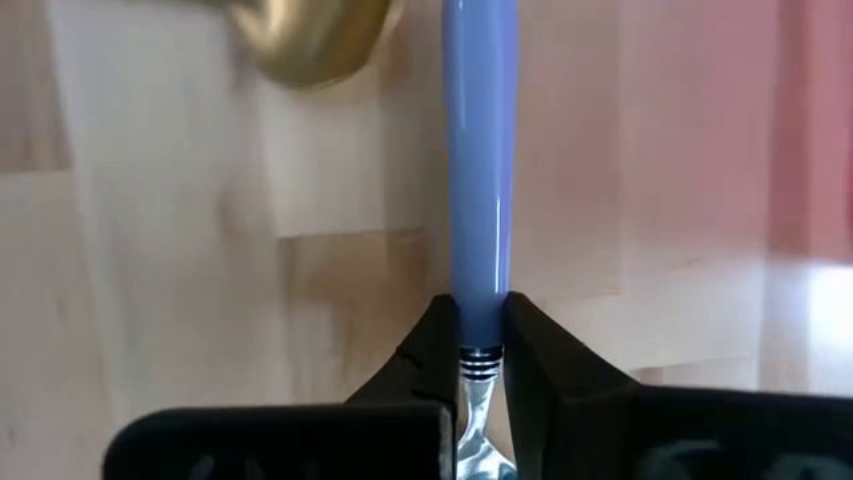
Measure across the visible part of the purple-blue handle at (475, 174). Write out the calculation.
Actual span: about 1.5 cm
Edges: (449, 174), (512, 174)
Span in pixels = 512 - 449 = 63 px
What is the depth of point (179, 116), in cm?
10.5
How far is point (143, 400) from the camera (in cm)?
11.3
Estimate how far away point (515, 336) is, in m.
0.083
